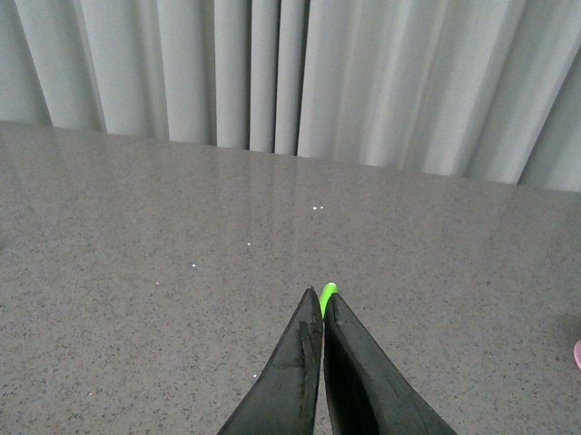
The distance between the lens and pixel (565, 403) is 30.4 centimeters.
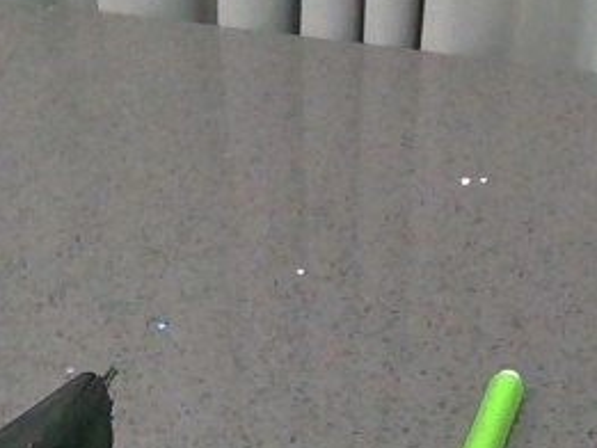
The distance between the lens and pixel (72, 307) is 45.6 centimeters.
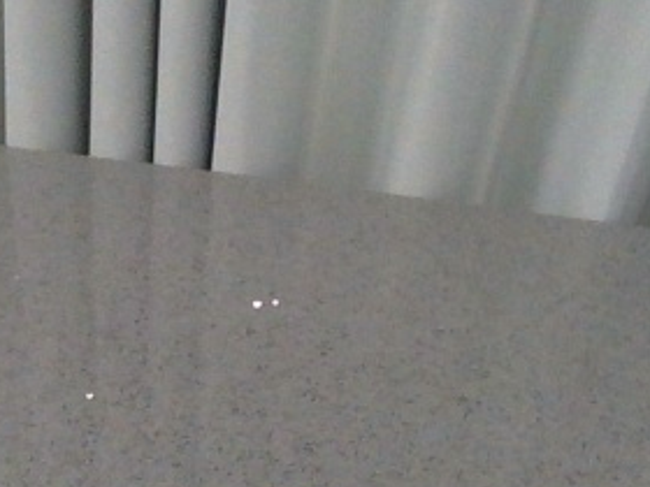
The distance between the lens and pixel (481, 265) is 63.8 centimeters.
